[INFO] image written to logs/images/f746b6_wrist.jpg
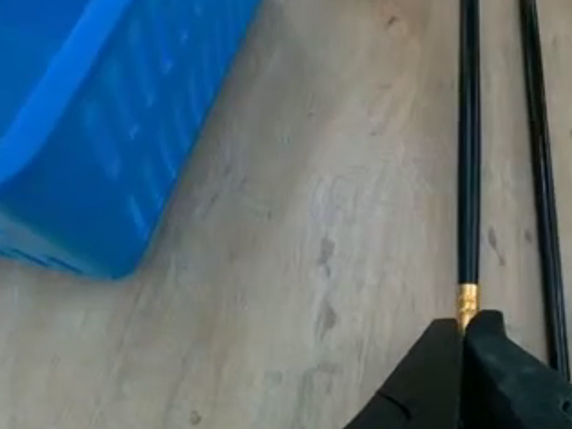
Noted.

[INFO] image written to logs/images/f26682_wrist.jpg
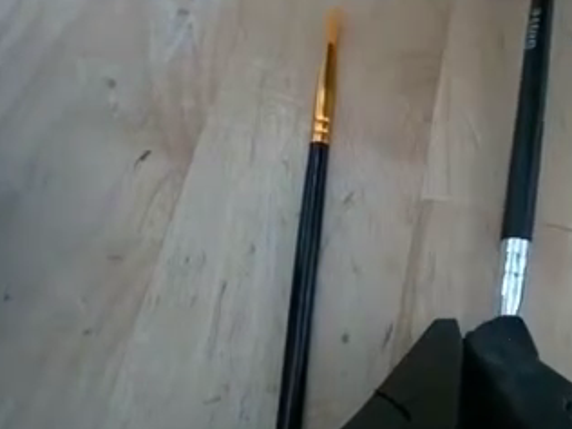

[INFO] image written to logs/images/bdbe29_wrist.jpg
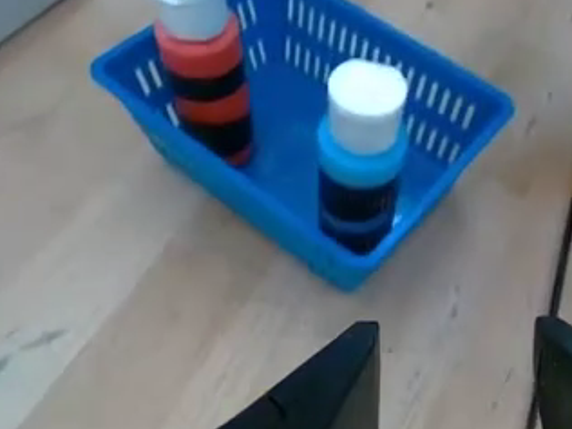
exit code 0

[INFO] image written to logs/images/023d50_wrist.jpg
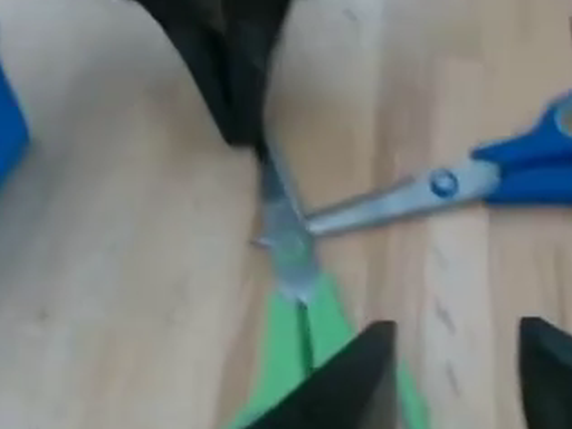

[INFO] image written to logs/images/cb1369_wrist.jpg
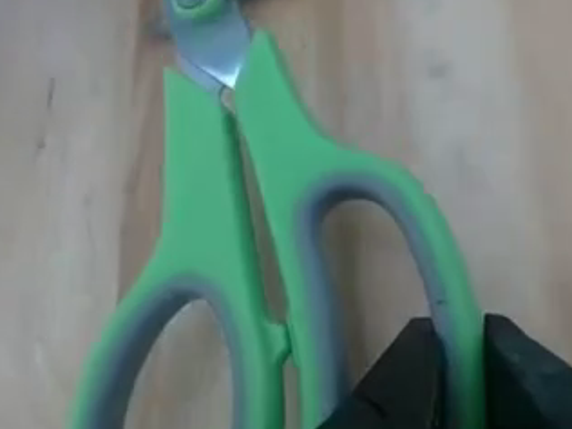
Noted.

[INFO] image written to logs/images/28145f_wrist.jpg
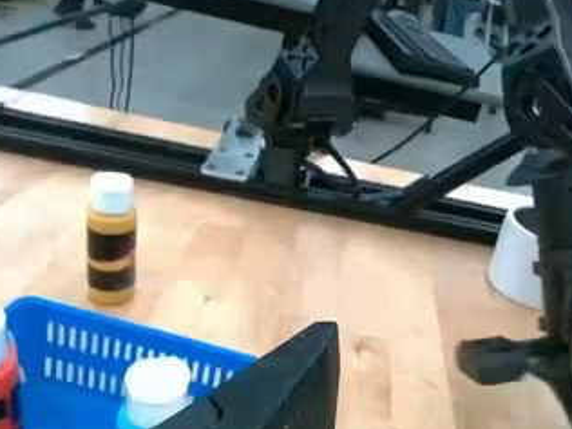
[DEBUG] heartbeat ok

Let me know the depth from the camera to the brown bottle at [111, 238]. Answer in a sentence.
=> The distance between the lens and the brown bottle at [111, 238] is 0.451 m.
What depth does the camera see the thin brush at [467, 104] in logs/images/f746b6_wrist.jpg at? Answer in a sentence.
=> Measured from the camera, the thin brush at [467, 104] in logs/images/f746b6_wrist.jpg is 0.140 m away.
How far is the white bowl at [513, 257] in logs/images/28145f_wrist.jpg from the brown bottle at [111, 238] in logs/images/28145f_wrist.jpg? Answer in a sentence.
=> The direct distance between the white bowl at [513, 257] in logs/images/28145f_wrist.jpg and the brown bottle at [111, 238] in logs/images/28145f_wrist.jpg works out to 0.363 m.
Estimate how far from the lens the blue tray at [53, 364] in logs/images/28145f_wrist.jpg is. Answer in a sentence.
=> The z-distance from the camera to the blue tray at [53, 364] in logs/images/28145f_wrist.jpg is 0.396 m.
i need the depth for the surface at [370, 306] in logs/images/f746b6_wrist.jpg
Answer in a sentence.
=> The distance between the lens and the surface at [370, 306] in logs/images/f746b6_wrist.jpg is 0.122 m.
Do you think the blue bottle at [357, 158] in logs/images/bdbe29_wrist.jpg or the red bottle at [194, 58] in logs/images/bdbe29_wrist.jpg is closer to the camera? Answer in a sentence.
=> The nearer to the camera, of the blue bottle at [357, 158] in logs/images/bdbe29_wrist.jpg and the red bottle at [194, 58] in logs/images/bdbe29_wrist.jpg, is the blue bottle.
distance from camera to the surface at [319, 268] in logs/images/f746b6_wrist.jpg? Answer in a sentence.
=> The z-distance from the camera to the surface at [319, 268] in logs/images/f746b6_wrist.jpg is 0.128 m.
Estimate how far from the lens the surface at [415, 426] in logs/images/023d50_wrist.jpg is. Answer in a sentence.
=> From the lens, the surface at [415, 426] in logs/images/023d50_wrist.jpg is about 0.186 m away.
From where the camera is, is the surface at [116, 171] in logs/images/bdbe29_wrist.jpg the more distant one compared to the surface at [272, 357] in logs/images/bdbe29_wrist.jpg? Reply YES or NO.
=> YES
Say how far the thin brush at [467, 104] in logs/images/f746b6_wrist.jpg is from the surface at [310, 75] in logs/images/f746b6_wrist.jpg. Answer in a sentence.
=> A string stretched from the thin brush at [467, 104] in logs/images/f746b6_wrist.jpg to the surface at [310, 75] in logs/images/f746b6_wrist.jpg would measure 0.041 m.
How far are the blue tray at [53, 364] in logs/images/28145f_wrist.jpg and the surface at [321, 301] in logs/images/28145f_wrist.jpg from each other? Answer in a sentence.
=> The estimated distance from the surface at [321, 301] in logs/images/28145f_wrist.jpg to the blue tray at [53, 364] in logs/images/28145f_wrist.jpg is 0.213 m.
